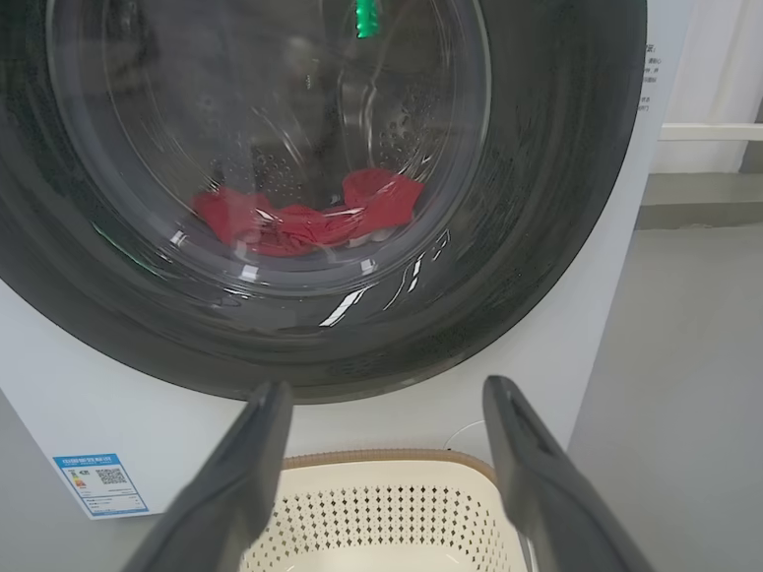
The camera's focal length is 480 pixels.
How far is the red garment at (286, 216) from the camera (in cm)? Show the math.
True size ~ 20.7 cm
Edge pixels: (210, 226), (415, 202)
Apparent size = sqrt((415 - 210)**2 + (226 - 202)**2) = 206 px
Depth = focal length * true size / apparent size = 480 * 20.7 / 206 = 48.2 cm
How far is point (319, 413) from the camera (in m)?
0.566
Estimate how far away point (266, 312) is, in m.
0.465
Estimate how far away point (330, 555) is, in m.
0.578
